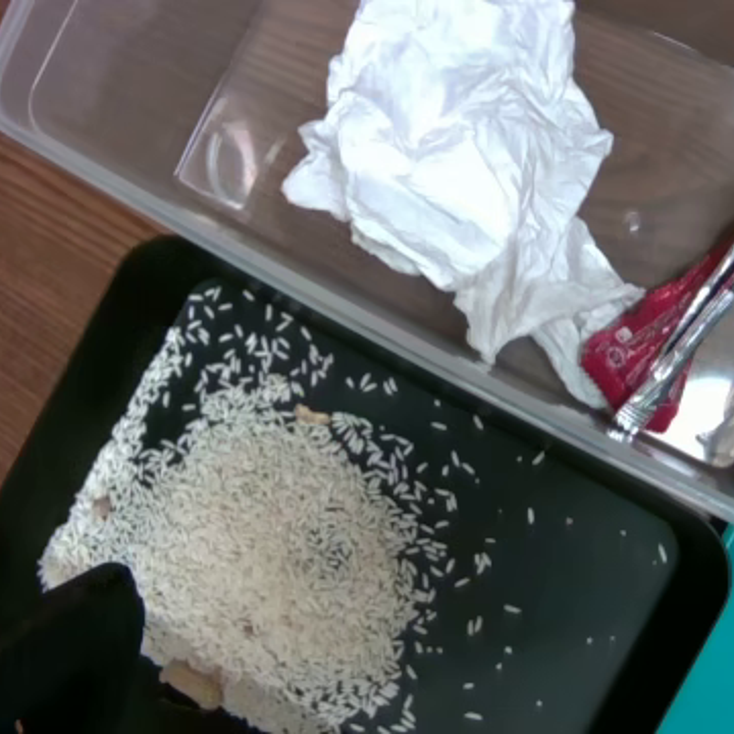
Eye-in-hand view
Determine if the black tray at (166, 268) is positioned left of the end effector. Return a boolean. True
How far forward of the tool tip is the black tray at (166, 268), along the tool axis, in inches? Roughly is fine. ~8 inches
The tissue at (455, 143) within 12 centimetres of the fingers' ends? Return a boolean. False
